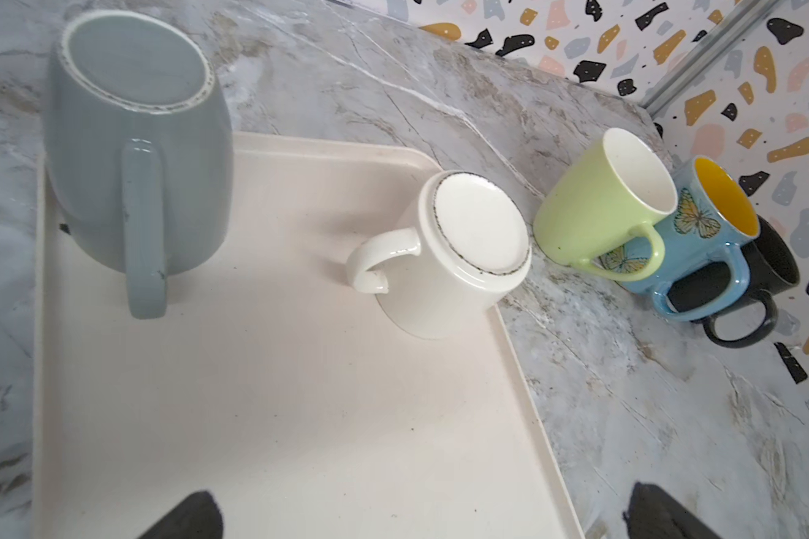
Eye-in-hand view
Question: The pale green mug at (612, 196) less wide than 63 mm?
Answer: No.

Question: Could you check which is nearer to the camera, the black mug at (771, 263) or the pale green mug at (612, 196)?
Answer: The pale green mug.

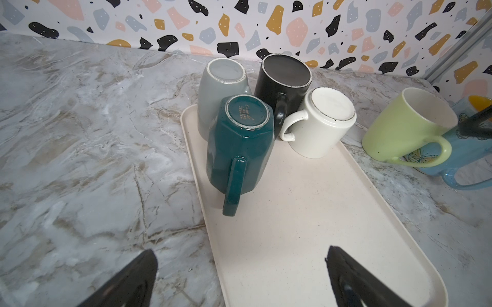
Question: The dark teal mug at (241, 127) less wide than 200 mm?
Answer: Yes.

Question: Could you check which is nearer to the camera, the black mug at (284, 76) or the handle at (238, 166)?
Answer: The handle.

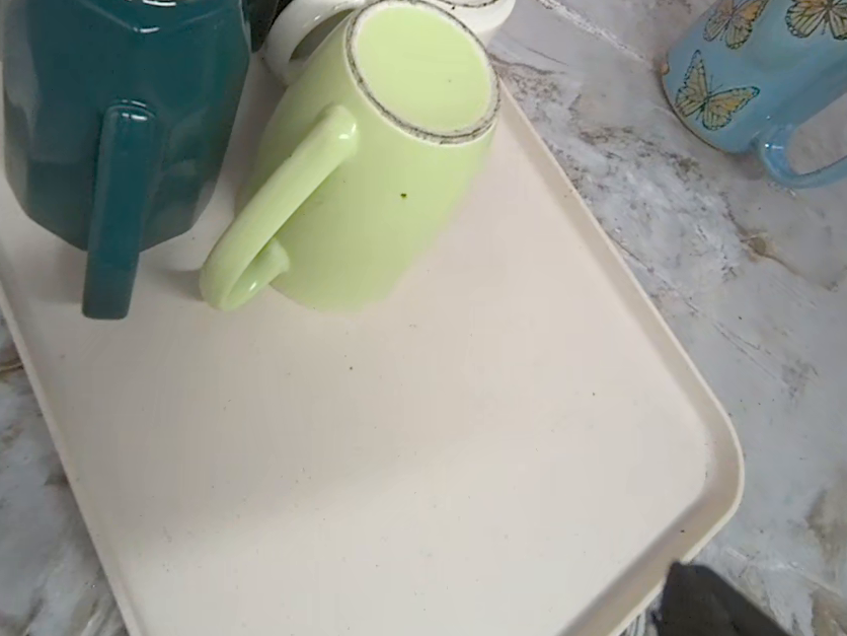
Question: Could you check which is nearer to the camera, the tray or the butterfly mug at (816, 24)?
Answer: The tray.

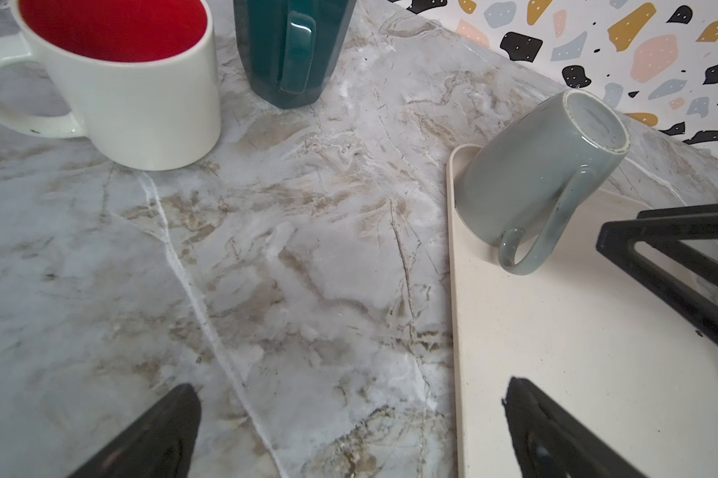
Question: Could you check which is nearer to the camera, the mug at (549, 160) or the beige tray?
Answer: The mug.

